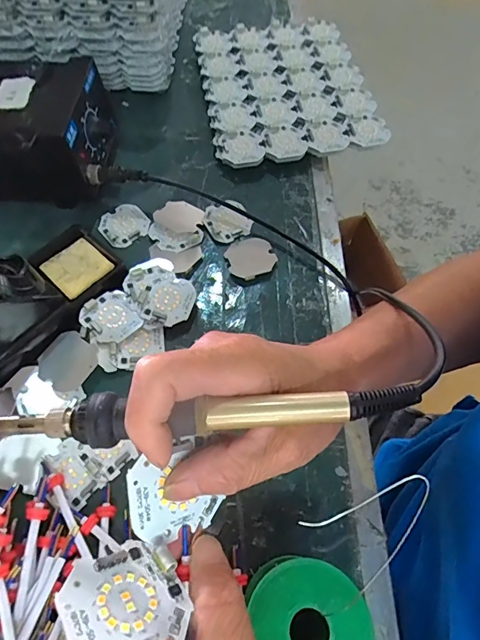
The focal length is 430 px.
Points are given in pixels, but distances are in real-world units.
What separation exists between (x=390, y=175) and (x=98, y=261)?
1324 millimetres

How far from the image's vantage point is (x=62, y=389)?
0.348 m

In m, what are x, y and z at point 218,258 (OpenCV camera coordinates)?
(-0.021, -0.060, 0.417)

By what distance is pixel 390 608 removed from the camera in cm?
29.4

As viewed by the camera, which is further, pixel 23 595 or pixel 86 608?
pixel 23 595

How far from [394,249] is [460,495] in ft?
3.961

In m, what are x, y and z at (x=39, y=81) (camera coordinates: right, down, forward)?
(-0.190, -0.226, 0.406)

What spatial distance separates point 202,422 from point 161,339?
208 mm

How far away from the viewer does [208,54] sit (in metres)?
0.532

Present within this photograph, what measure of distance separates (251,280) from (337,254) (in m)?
0.091

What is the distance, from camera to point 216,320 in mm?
385

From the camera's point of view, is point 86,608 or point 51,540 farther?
point 51,540

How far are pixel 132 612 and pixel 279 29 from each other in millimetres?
640

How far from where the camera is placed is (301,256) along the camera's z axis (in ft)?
1.387

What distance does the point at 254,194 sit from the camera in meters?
0.457

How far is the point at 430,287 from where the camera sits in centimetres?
29.5

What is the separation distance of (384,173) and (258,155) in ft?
3.741

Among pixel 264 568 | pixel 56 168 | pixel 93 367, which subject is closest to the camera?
pixel 264 568

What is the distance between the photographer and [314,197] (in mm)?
456

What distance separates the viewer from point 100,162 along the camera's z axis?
43.7 centimetres

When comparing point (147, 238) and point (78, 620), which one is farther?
point (147, 238)

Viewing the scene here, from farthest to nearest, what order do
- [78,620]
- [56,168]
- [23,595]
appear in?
[56,168] → [23,595] → [78,620]

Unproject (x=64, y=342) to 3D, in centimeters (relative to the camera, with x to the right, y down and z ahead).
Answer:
(-14.9, 1.9, 36.3)
